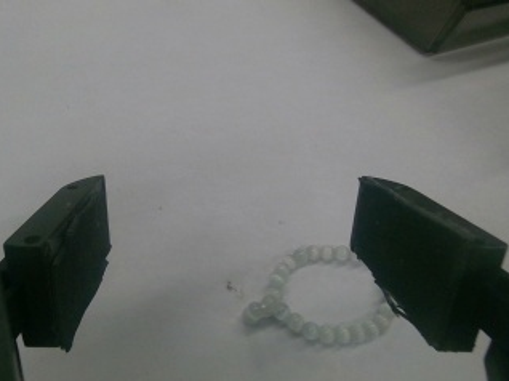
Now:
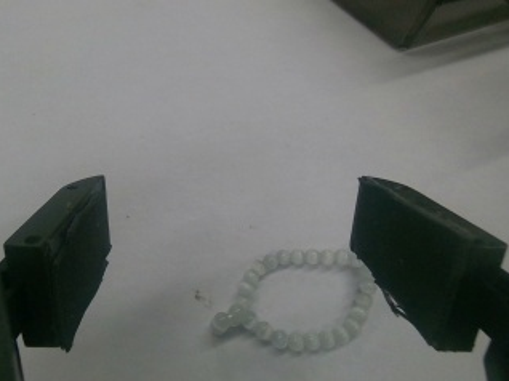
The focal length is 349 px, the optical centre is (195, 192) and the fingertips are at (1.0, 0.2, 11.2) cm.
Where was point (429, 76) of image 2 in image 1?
[456, 81]
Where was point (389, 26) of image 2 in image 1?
[417, 31]
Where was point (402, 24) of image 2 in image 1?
[430, 30]
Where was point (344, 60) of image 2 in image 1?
[370, 63]
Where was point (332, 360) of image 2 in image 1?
[362, 354]
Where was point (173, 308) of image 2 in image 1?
[202, 297]
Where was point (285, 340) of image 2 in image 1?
[316, 332]
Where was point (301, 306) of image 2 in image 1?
[331, 300]
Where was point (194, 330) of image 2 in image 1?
[227, 319]
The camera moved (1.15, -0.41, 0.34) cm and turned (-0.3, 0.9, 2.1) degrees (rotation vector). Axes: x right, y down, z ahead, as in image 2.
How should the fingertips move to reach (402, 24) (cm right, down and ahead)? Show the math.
Same point in image 1: (430, 30)
Lens distortion: small
With the camera's turn undone = (430, 30) rotated by (0.3, -0.9, -2.1) degrees = (417, 21)
Shift in x = 417 - 402 = 15 px
Pixels from centre = 417 - 195 = 222 px
Depth = (focal length * move right - pixels from centre * move ahead) / shift = (349 * 1.15 - 222 * 0.34) / 15 = (401.35 - 75.48) / 15 = 325.87 / 15 = 21.7 cm
Right of the camera: about 13.0 cm
Down from the camera: about -10.6 cm
Offset = (right, down, depth) - fingertips = (13.0, -10.6, 21.7) - (1.0, 0.2, 11.2) = (12.0, -10.8, 10.5) cm
Is that point where the fingertips would close? no
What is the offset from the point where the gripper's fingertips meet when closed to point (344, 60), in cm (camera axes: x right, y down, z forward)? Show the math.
Same point in image 1: (370, 63)
Lens distortion: small
With the camera's turn undone = (370, 63) rotated by (0.3, -0.9, -2.1) degrees = (359, 56)
Shift in x = 359 - 344 = 15 px
Pixels from centre = 359 - 195 = 164 px
Depth = (focal length * move right - pixels from centre * move ahead) / shift = (349 * 1.15 - 164 * 0.34) / 15 = (401.35 - 55.76) / 15 = 345.59 / 15 = 23.0 cm
Right of the camera = (x - centre x) * depth / focal length = (344 - 195) * 23.0 / 349 = 9.8 cm
Down from the camera = (y - centre y) * depth / focal length = (60 - 192) * 23.0 / 349 = -8.7 cm
Offset = (right, down, depth) - fingertips = (9.8, -8.7, 23.0) - (1.0, 0.2, 11.2) = (8.8, -8.9, 11.8) cm
Is that point where the fingertips would close? no
